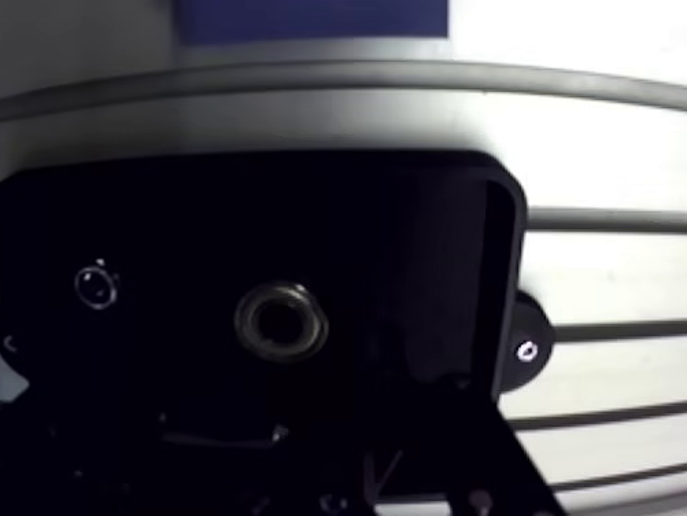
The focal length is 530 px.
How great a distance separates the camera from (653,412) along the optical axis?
0.222m

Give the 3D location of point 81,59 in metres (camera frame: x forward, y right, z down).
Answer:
(0.159, -0.093, -0.070)

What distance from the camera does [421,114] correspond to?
0.167 meters

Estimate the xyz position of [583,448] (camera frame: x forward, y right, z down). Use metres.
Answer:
(0.229, 0.119, 0.094)

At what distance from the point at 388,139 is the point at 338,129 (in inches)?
0.67

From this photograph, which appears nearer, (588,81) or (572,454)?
(588,81)

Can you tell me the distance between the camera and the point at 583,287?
0.629 feet

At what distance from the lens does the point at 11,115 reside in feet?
0.564

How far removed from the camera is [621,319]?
19.7 cm

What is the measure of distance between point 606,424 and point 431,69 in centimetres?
18.4

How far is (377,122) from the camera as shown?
0.554 feet

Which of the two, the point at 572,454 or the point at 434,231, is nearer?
the point at 434,231

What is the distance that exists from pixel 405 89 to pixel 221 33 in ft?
0.204

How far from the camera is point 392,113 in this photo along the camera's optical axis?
0.548 ft

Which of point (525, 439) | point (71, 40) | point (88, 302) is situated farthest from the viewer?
point (525, 439)

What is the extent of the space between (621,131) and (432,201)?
7.5 cm

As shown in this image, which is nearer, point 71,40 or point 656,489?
point 71,40

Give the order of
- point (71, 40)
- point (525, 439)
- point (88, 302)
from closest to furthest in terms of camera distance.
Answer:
point (71, 40), point (88, 302), point (525, 439)

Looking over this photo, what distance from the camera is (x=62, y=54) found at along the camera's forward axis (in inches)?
6.23

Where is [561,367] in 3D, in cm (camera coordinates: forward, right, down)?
(20.8, 9.3, 4.6)

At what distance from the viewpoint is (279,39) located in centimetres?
13.5

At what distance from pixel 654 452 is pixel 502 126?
198 millimetres

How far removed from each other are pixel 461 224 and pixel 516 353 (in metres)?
0.058
